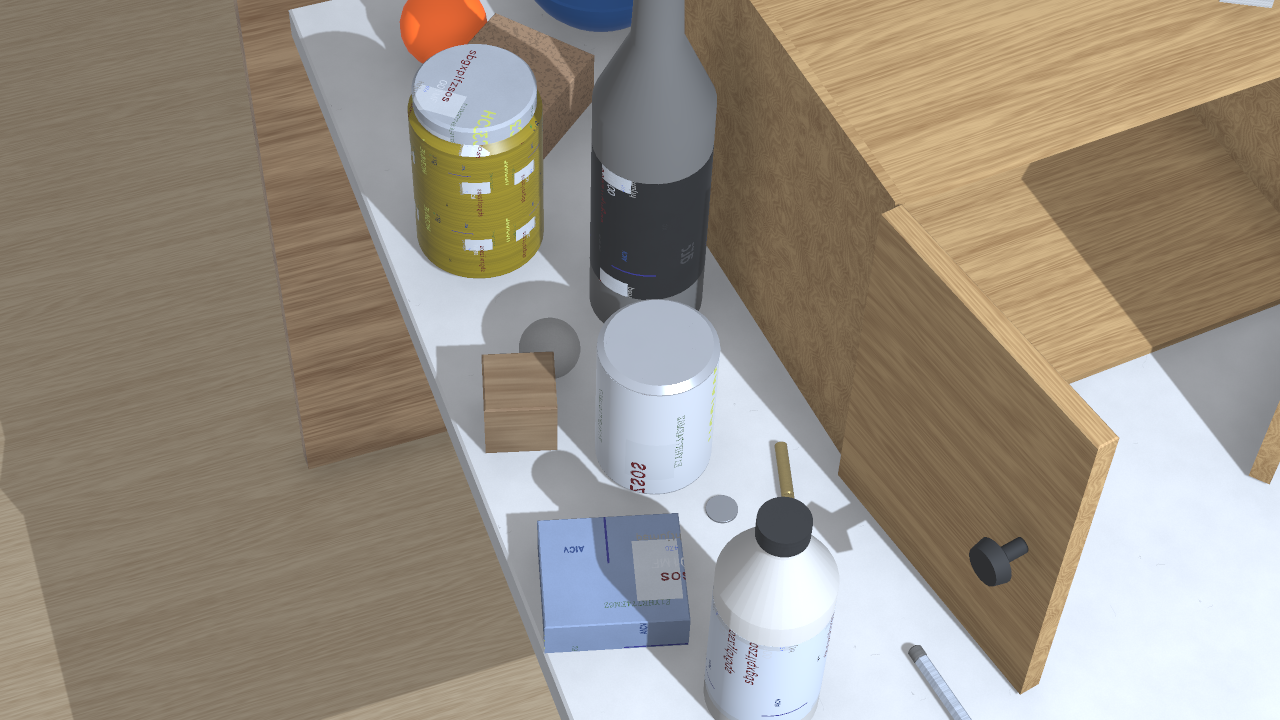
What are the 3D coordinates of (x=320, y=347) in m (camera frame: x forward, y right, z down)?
(2.279, -0.325, -0.013)

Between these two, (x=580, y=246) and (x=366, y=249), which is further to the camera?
(x=366, y=249)

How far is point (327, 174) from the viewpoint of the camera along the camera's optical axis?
6.864 ft

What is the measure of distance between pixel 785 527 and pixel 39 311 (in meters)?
1.580

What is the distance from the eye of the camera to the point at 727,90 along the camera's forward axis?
140.4cm

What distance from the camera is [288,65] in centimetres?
197.1

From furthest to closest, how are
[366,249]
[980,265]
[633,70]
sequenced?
[366,249]
[980,265]
[633,70]

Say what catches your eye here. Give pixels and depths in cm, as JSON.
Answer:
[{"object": "jar", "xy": [477, 160], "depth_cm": 141.4}, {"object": "can", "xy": [655, 395], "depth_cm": 132.1}]

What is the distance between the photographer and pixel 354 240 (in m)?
2.175

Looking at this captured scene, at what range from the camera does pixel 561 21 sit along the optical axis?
163.8 cm

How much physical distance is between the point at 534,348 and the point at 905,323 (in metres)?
0.282

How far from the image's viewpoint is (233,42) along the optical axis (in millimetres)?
2833

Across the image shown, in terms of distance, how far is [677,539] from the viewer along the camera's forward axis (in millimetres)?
1350

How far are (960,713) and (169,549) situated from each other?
1.256 m

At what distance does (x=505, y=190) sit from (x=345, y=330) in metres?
0.861

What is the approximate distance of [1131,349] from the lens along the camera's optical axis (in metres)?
1.480

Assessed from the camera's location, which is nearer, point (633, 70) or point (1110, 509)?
point (633, 70)

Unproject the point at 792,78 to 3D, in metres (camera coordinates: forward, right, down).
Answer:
(1.302, 0.089, -0.163)
